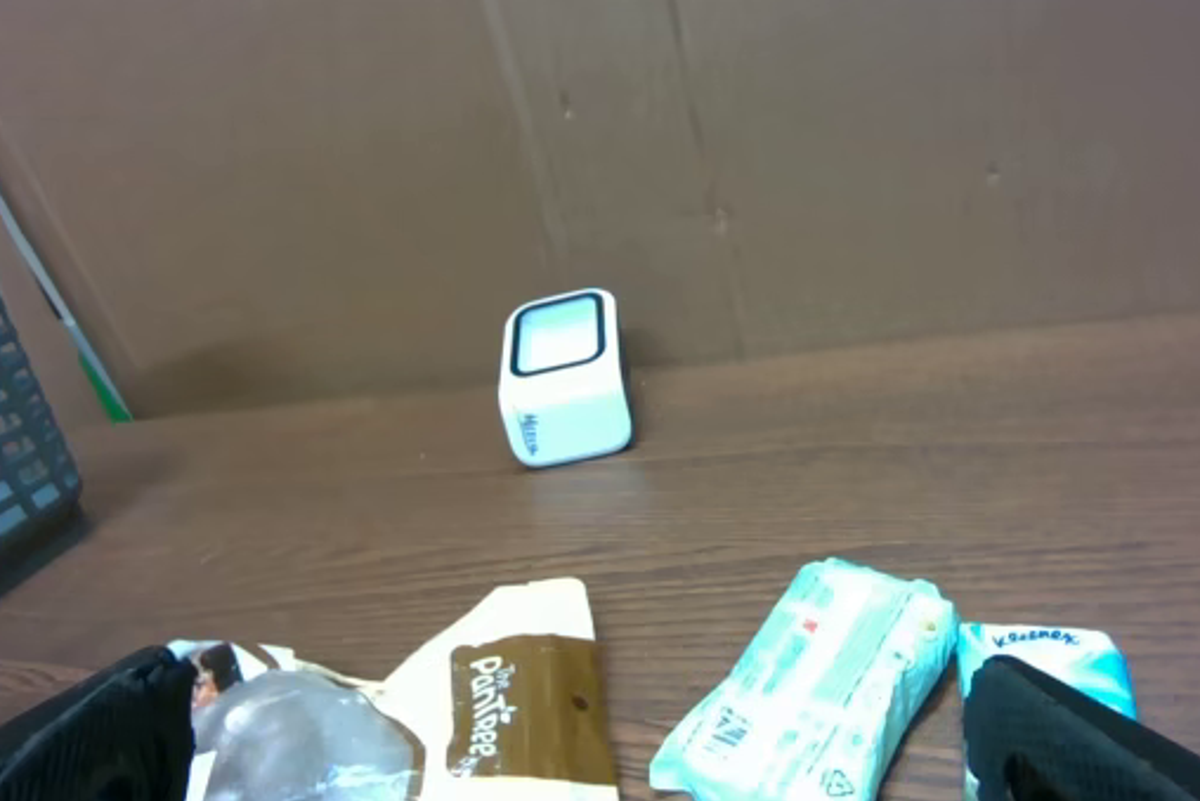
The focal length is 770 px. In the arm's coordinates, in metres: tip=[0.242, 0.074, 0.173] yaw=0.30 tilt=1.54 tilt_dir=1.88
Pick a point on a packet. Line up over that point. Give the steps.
Packet: pixel (778, 752)
Going straight down, the gripper lands: below the picture
Offset right in the picture ≈ 0.021 m
Offset up in the picture ≈ 0.122 m
Picture right, in the arm's axes = (cos(yaw), sin(yaw)) = (cos(0.30), sin(0.30)) = (0.955, 0.296)
Picture up, in the arm's axes = (-sin(yaw), cos(yaw)) = (-0.296, 0.955)
Move = offset right × picture right + offset up × picture up = 0.021 × (0.955, 0.296) + 0.122 × (-0.296, 0.955) = (-0.016, 0.123) m
Goal = tip + move = (0.242, 0.074) + (-0.016, 0.123) = (0.226, 0.197) m
Distance to move = √((-0.016)² + 0.123²) = 0.124 m
Lined up before the move (within 0.02 m)? 0.124 ≥ 0.02, so no
